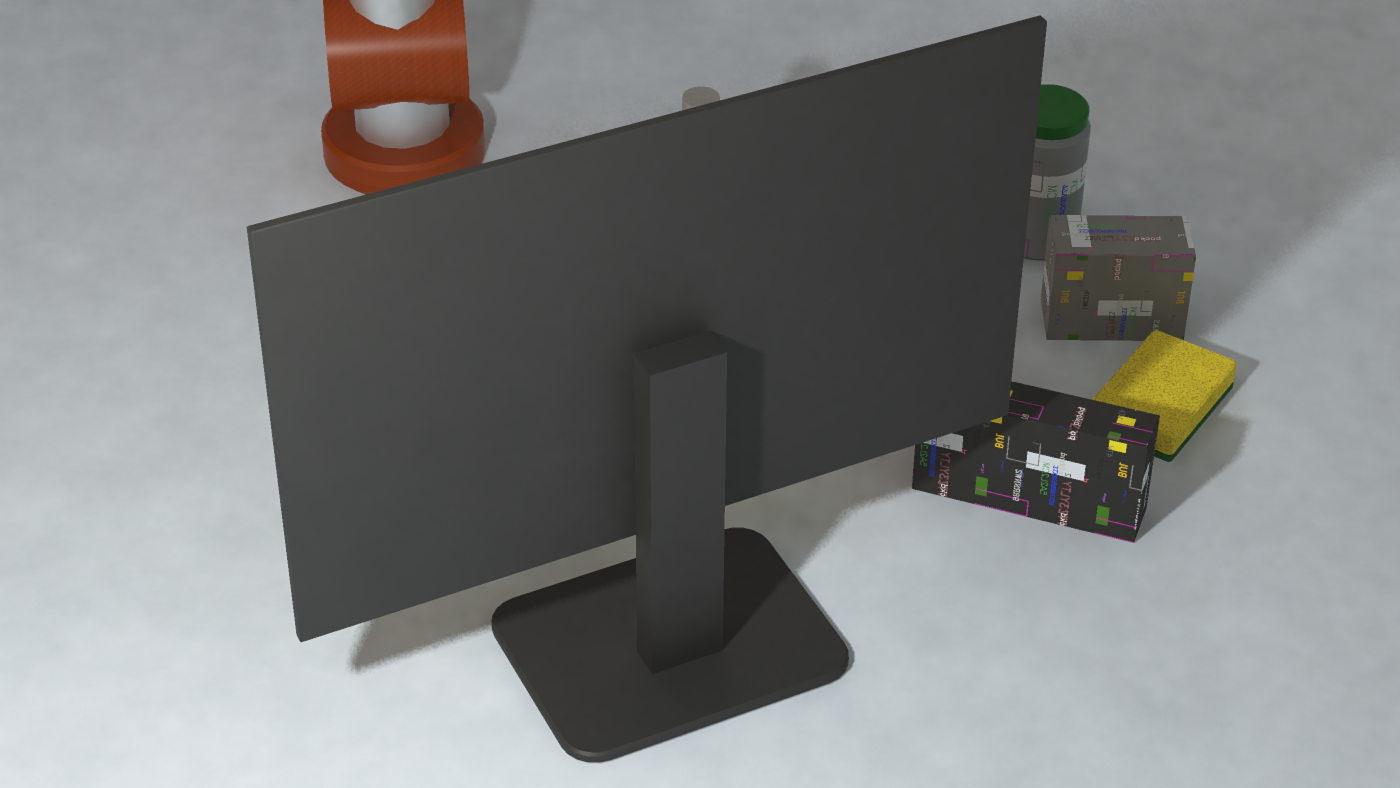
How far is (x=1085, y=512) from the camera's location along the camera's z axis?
6.748 feet

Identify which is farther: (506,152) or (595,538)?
(506,152)

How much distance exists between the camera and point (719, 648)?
1.95 m

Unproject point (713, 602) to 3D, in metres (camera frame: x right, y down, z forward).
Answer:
(0.009, 0.145, 1.922)

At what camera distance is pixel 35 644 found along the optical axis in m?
1.97

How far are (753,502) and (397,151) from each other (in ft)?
1.68

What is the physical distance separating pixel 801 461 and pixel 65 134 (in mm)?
885

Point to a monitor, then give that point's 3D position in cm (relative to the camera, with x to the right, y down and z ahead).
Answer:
(647, 370), at (-3.4, -1.5, 176.9)

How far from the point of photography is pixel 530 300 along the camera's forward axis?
1719mm

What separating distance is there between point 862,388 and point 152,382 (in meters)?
0.62

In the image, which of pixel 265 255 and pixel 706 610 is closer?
pixel 265 255

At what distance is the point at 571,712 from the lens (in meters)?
1.91

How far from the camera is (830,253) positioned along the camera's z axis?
5.942 ft

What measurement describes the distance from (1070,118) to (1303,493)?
0.37 meters

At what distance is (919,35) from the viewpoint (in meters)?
2.60

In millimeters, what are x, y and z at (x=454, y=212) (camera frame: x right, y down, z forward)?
(-147, -108, 1651)

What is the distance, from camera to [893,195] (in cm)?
180.6

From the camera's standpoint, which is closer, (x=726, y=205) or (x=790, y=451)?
(x=726, y=205)
